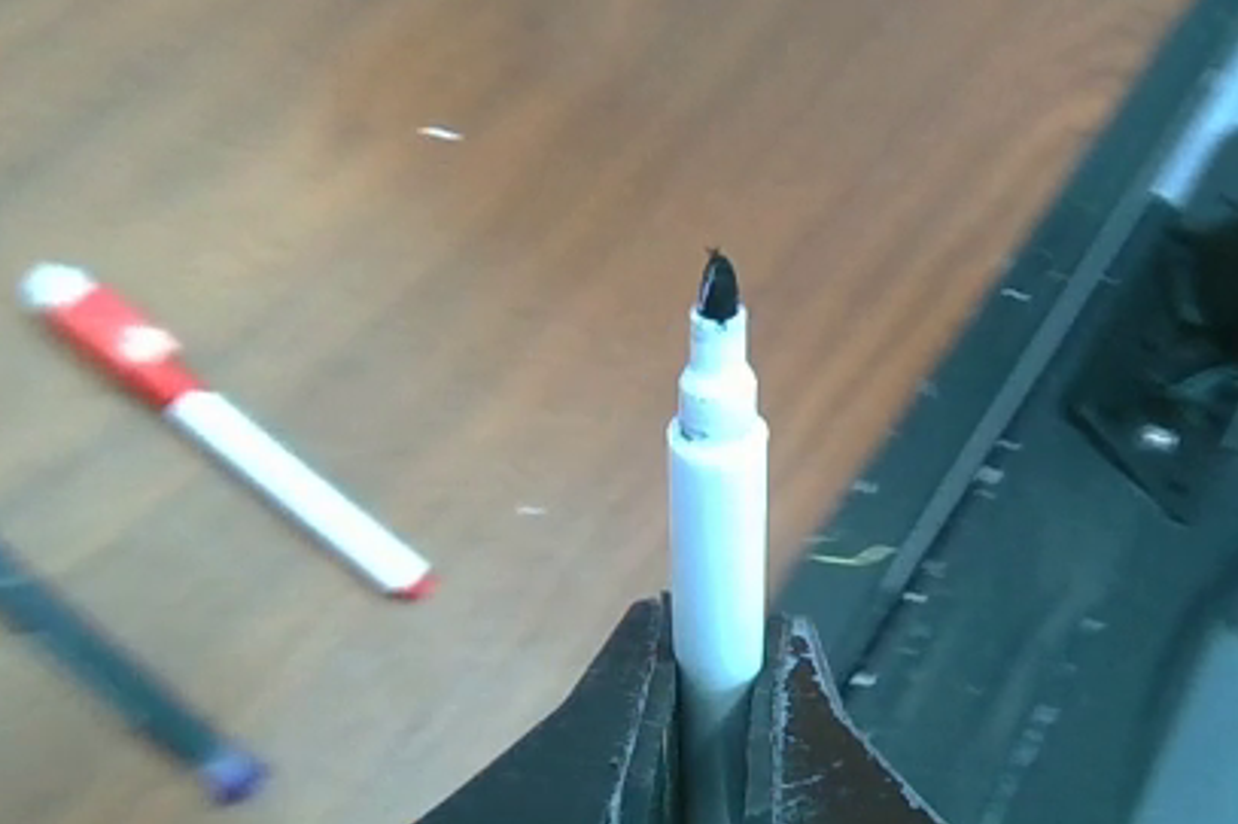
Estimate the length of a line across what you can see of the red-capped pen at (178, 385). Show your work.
True span ≈ 11.8 cm
Endpoints: (31, 268), (431, 586)
Apparent span = √((431 − 31)² + (586 − 268)²) = 511 px
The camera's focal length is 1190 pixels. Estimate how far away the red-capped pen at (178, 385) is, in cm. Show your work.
Distance = focal length × true span ÷ apparent span = 1190 × 11.8 ÷ 511 = 27.5 cm
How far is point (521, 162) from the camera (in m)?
0.348
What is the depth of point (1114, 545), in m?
0.429
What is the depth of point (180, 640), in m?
0.268
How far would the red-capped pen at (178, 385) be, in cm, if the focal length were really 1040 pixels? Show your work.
Distance = focal length × true span ÷ apparent span = 1040 × 11.8 ÷ 511 = 24.0 cm
